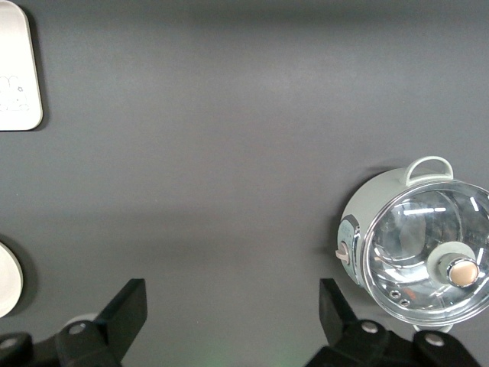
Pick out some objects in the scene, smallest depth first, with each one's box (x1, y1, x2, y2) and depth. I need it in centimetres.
white electric cooking pot: [336, 156, 489, 330]; 53.4 cm
white rectangular tray: [0, 0, 42, 131]; 54.8 cm

